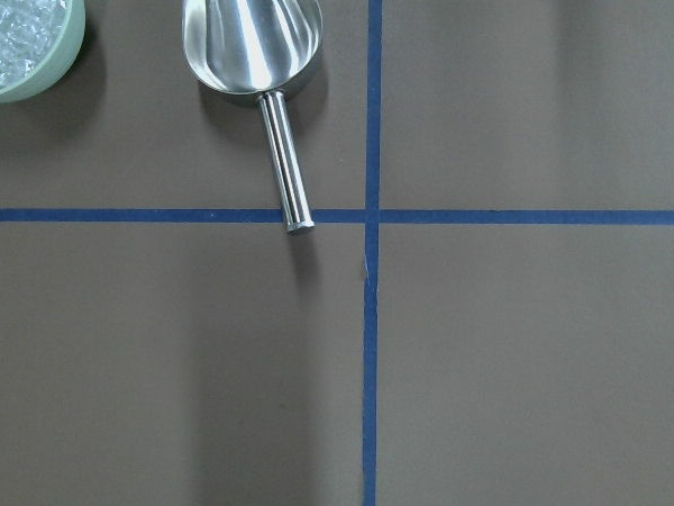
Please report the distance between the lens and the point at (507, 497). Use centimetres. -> Close to 37 cm.
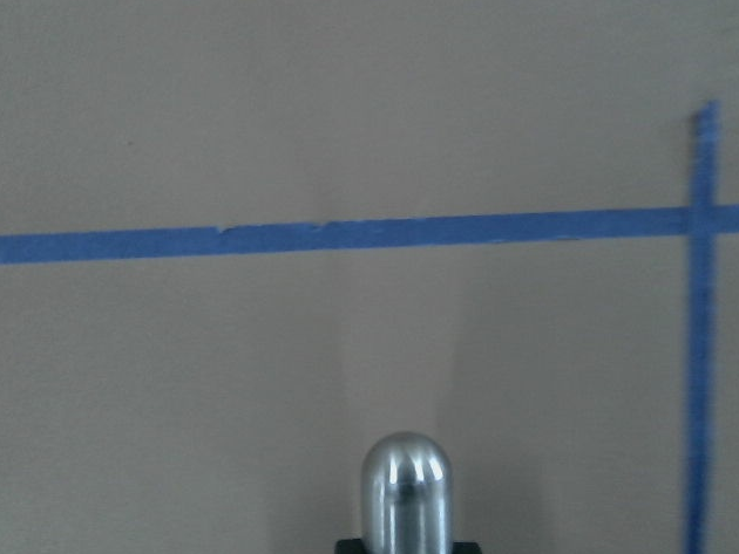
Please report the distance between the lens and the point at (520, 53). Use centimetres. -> Close to 19 cm.
